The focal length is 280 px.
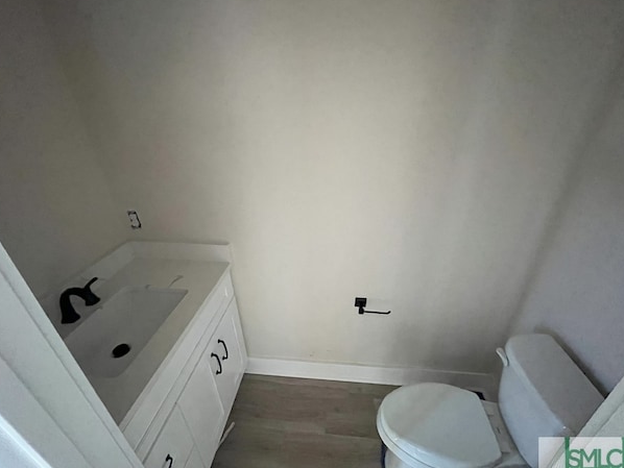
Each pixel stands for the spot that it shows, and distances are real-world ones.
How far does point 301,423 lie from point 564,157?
175 centimetres

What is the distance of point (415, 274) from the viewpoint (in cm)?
140

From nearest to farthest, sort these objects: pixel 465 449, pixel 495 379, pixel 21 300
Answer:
pixel 21 300 → pixel 465 449 → pixel 495 379

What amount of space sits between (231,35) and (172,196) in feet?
2.44

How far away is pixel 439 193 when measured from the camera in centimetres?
121

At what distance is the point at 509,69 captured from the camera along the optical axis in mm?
983

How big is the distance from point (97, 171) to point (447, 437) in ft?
6.13

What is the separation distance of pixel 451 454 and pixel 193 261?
1.40m

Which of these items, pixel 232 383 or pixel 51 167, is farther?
pixel 232 383

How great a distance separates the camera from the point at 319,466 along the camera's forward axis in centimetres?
137

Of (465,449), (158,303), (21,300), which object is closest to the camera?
(21,300)

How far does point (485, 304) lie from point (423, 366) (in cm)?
54

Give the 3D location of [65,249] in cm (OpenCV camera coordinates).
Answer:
(-103, 7, 121)

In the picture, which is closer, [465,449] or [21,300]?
[21,300]

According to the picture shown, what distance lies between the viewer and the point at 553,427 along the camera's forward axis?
897 mm

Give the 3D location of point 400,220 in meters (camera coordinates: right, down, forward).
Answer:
(0.40, -0.06, 1.29)

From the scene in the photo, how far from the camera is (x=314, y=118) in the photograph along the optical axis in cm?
115

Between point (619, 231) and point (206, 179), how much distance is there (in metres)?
1.57

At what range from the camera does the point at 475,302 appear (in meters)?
1.42

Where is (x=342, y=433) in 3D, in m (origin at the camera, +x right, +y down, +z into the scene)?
(0.17, 1.06, 1.50)

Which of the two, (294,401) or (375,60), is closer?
(375,60)

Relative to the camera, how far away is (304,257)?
57.0 inches

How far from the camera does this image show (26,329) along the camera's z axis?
1.38ft
